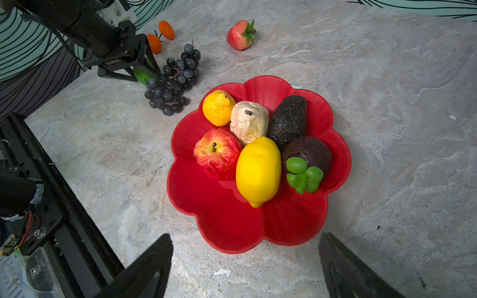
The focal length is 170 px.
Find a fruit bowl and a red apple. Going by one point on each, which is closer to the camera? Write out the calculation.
Fruit bowl: pixel (287, 221), depth ≈ 20.8 cm
Red apple: pixel (217, 149), depth ≈ 22.9 cm
Comparison: 20.8 < 22.9
Closer to the camera: fruit bowl
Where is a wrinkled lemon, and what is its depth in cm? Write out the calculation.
Position in the image: (219, 102)
Opposite edges: (212, 123), (223, 91)
Size in the image = √((223 - 212)² + (123 - 91)²) = 34 px
Physical size ≈ 5.3 cm
Distance = focal length × physical size / size in the image = 170 × 5.3 / 34 = 26.5 cm
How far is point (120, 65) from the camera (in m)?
0.316
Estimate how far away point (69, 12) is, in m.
0.231
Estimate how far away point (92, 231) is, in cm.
27.8
